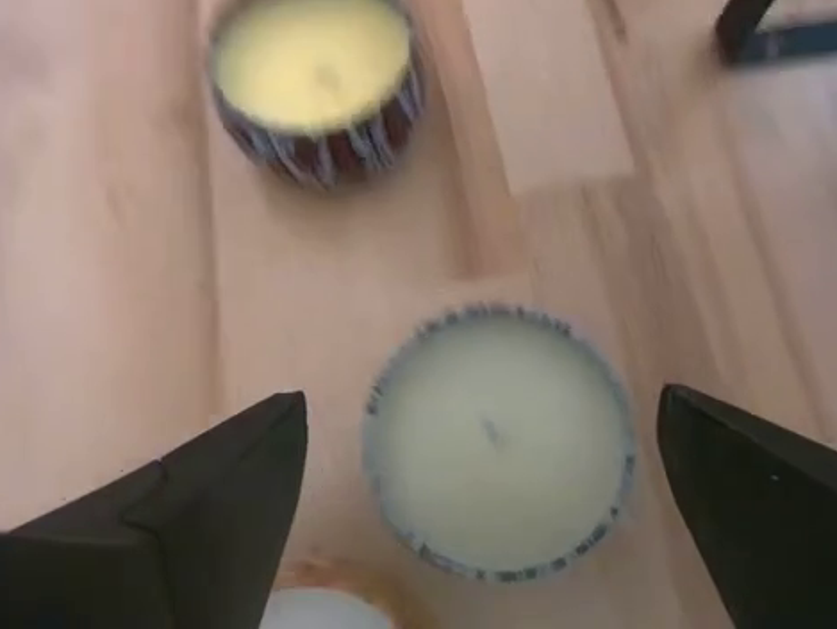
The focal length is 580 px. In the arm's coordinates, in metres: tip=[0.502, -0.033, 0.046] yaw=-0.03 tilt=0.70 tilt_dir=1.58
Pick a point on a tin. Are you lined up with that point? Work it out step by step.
Tin: pixel (495, 438)
Spot straight below the gripper: (481, 428)
Error right in the image ≈ 0.003 m
Error up in the image ≈ -0.002 m
Image right, in the arm's axes = (cos(yaw), sin(yaw)) = (cos(-0.03), sin(-0.03)) = (1.000, -0.030)
Image up, in the arm's axes = (-sin(yaw), cos(yaw)) = (0.030, 1.000)
Move = error right × image right + error up × image up = 0.003 × (1.000, -0.030) + (-0.002) × (0.030, 1.000) = (0.003, -0.002) m
Target = tip + move = (0.502, -0.033) + (0.003, -0.002) = (0.505, -0.035) m
Length of the move = √(0.003² + (-0.002)²) = 0.004 m
Lined up (within 0.02 m)? 0.004 < 0.02, so yes
